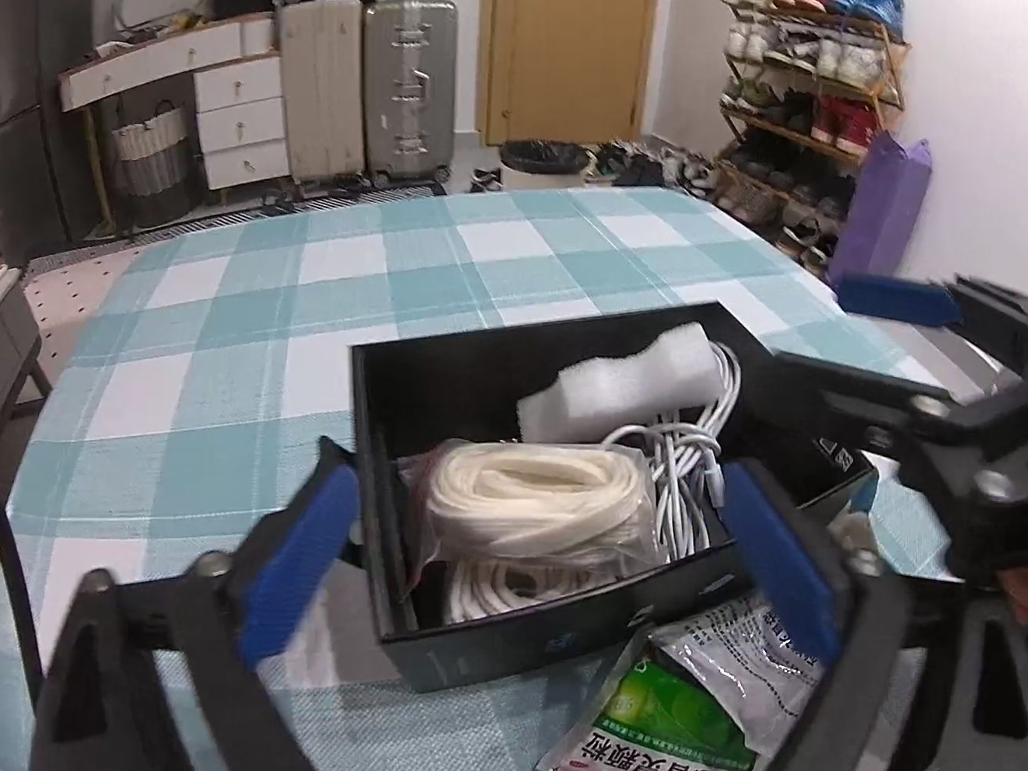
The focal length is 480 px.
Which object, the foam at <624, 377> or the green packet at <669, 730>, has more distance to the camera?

The foam.

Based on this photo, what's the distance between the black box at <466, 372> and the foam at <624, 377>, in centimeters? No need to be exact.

Roughly 7 centimeters.

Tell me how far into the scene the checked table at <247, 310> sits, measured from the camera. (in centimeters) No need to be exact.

Roughly 31 centimeters.

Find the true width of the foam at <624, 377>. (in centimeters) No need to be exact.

Roughly 3 centimeters.

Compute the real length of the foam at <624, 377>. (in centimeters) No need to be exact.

Roughly 9 centimeters.

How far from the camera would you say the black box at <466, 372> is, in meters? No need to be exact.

Roughly 0.20 meters.

